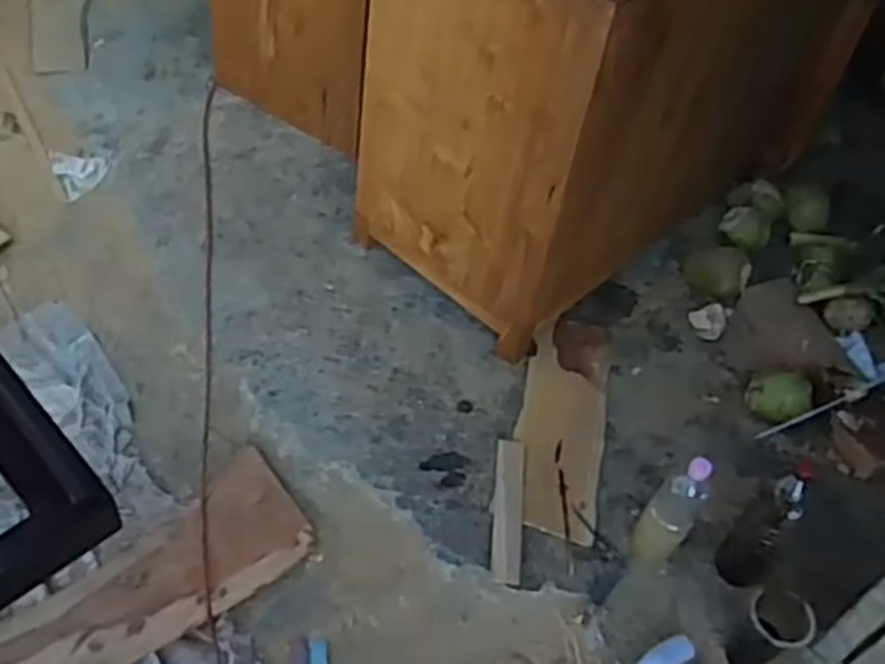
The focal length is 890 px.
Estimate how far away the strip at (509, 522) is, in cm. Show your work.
Endpoints: (509, 440), (504, 584)
Physical span ≈ 26.3 cm
Span in the image = √((509 − 504)² + (584 − 440)²) = 144 px
Distance from the camera = focal length × physical span / span in the image = 890 × 26.3 / 144 = 162.5 cm
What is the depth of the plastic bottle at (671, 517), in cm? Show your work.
Endpoints: (707, 458), (638, 563)
Physical span ≈ 21.2 cm
Span in the image = √((707 − 638)² + (563 − 458)²) = 126 px
Distance from the camera = focal length × physical span / span in the image = 890 × 21.2 / 126 = 149.7 cm
